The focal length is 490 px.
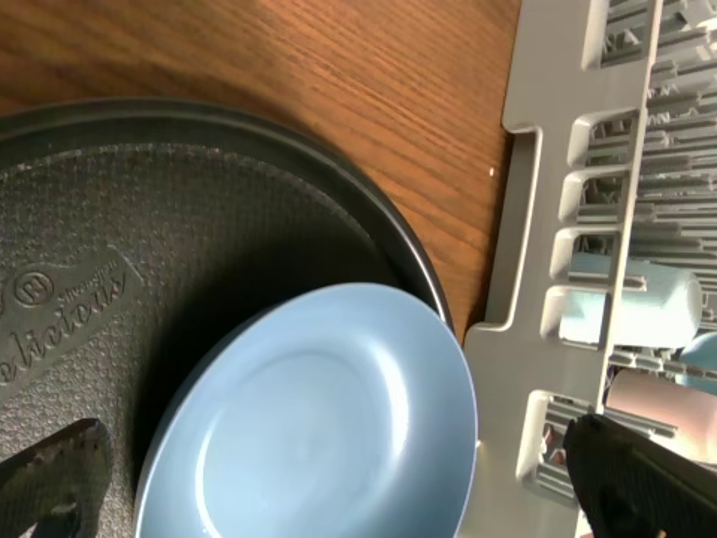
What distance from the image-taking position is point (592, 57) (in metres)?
0.340

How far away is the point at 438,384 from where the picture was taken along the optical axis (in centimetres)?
29.3

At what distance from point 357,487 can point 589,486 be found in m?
0.233

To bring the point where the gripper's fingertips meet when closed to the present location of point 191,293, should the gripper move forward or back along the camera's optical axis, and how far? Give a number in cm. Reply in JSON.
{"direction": "forward", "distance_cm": 13.5}

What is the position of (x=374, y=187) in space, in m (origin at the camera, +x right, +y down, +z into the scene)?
(0.009, -0.047, 0.281)

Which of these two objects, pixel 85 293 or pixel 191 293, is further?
pixel 191 293

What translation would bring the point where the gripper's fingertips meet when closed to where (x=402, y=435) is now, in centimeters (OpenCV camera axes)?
(3.2, 7.3, 21.6)

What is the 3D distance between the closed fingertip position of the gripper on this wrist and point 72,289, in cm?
15.6

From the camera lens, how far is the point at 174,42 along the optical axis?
222 mm

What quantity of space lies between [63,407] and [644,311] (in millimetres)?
362

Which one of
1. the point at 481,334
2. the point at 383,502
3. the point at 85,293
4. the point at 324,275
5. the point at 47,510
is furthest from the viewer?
the point at 481,334

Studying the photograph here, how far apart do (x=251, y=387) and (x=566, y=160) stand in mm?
255

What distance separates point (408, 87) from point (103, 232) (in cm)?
20.9

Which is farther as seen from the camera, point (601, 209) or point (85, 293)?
point (601, 209)

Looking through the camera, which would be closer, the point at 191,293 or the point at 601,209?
the point at 191,293

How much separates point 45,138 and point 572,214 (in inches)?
12.03

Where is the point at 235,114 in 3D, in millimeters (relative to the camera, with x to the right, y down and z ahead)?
(-59, -73, 228)

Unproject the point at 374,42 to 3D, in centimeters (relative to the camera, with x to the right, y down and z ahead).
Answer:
(0.9, -13.9, 29.8)

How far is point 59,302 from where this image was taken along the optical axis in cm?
19.5

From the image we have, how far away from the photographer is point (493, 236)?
0.382 metres

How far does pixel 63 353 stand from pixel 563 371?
278 millimetres

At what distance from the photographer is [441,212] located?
344 millimetres

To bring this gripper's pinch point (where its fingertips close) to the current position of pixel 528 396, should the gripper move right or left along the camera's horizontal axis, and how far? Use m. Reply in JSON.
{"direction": "right", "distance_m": 0.116}

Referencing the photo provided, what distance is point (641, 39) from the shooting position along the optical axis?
332 mm

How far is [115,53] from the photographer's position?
0.206 m

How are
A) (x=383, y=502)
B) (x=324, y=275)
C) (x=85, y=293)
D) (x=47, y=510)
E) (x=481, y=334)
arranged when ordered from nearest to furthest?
(x=47, y=510) → (x=85, y=293) → (x=324, y=275) → (x=383, y=502) → (x=481, y=334)

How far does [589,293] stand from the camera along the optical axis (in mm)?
325
